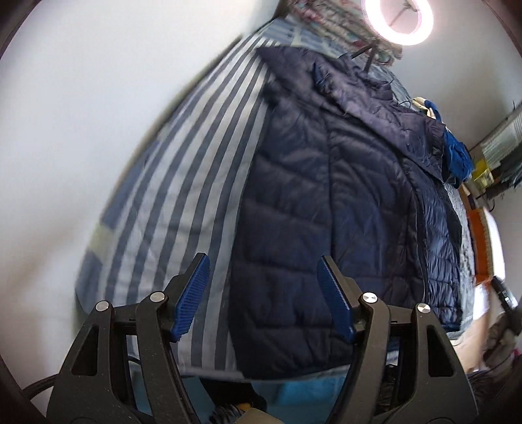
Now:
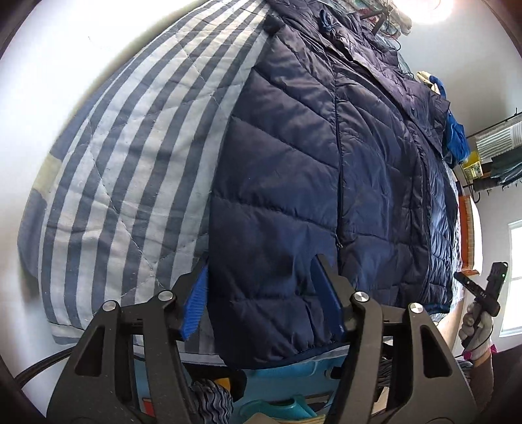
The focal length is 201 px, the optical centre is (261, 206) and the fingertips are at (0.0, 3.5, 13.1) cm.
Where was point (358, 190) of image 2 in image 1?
[350, 240]
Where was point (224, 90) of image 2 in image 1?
[235, 171]
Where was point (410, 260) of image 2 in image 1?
[406, 291]
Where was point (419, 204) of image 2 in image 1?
[413, 239]
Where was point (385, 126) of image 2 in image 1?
[377, 174]
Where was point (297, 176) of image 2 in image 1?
[294, 240]
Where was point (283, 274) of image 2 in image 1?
[285, 312]
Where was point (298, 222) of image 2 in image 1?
[295, 275]
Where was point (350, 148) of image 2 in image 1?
[342, 205]
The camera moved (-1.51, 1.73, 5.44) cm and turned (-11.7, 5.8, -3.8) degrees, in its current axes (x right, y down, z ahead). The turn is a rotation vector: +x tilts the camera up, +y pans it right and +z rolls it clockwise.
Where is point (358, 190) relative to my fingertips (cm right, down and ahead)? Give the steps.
Same point in image 1: (350, 240)
Lens distortion: small
Without the rotation = (350, 240) rotated by (11.7, -5.8, 3.8) degrees = (324, 203)
Parallax in x = 324 − 358 = -34 px
Pixels from centre = 324 − 261 = 63 px
Depth = (focal length × move right − pixels from centre × move ahead) / parallax = (201 × (-1.51) − 63 × 5.44) / (-34) = (-303.51 − 342.72) / (-34) = -646.23 / (-34) = 19.0 cm
Right of the camera ≈ 10.1 cm
Down from the camera ≈ -1.6 cm
From the fingertips = (right, down, depth) − fingertips = (10.1, -1.6, 19.0) − (0.0, 3.5, 13.1) = (10.1, -5.1, 5.9) cm
If I closed now, would that point be between the fingertips? no
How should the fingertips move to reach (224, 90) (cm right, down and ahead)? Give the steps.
Same point in image 1: (235, 171)
Lens distortion: too large to triangulate
Depth ≈ 15.7 cm
Right of the camera ≈ -3.3 cm
Down from the camera ≈ -10.4 cm
From the fingertips = (right, down, depth) − fingertips = (-3.3, -10.4, 15.7) − (0.0, 3.5, 13.1) = (-3.3, -13.9, 2.6) cm
If I closed now, would that point be between the fingertips? no
